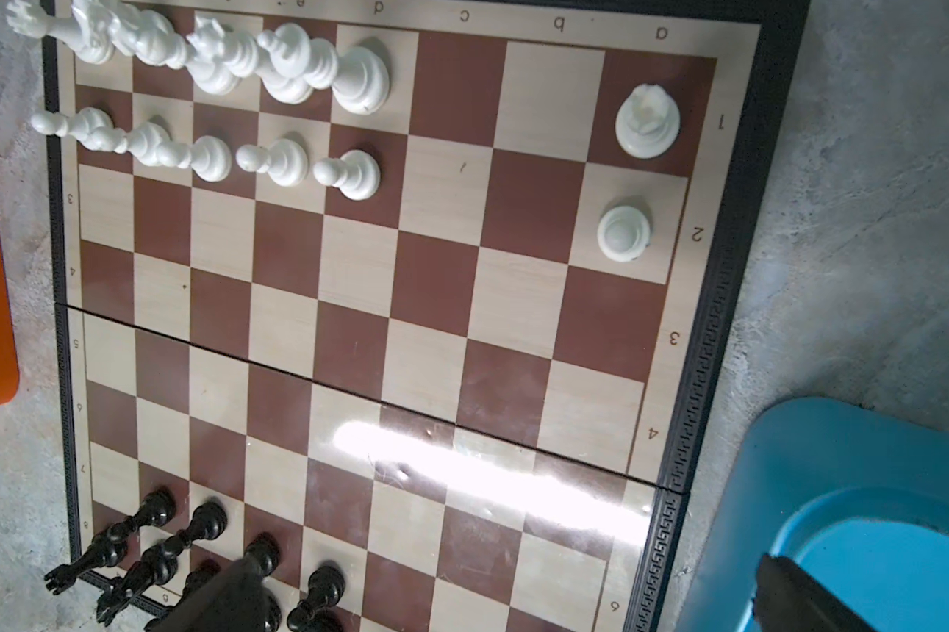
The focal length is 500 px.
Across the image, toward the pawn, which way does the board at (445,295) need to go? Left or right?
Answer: right
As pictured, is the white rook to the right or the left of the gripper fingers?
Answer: right
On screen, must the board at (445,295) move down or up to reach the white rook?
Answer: up
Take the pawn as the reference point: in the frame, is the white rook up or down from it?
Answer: up
